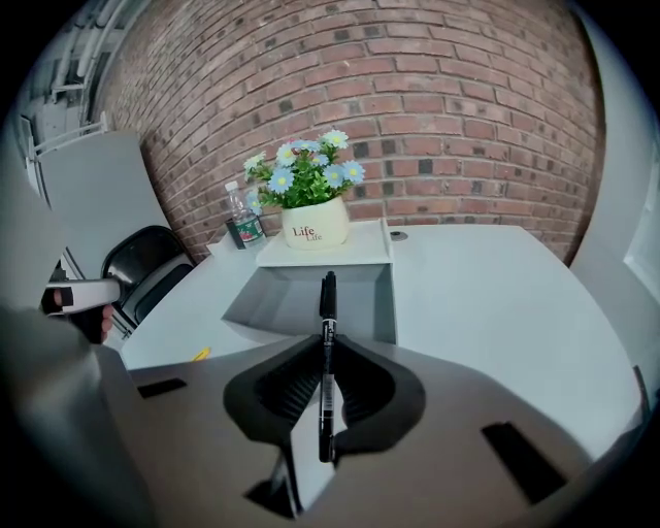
Can you tell if the black pen @ (327, 294) is closer to the camera than point (404, 274)?
(A) Yes
(B) No
(A)

Report the depth value at the open grey box @ (270, 301).
(A) 596mm
(B) 278mm
(B)

What distance is point (213, 175) from the camera at?
(A) 479mm
(B) 302mm
(C) 190mm
(A)

Checking: how far is point (272, 223) from my camera right now?
(A) 939mm
(B) 564mm
(B)

Point (194, 309) is how far from the camera?
(A) 152mm
(B) 308mm
(B)

How far is the open grey box @ (270, 301) from the black pen @ (327, 294)?
(A) 303mm
(B) 183mm
(C) 111mm
(B)

How far away from the viewer does point (355, 139) sit?
(A) 360mm
(B) 506mm
(A)

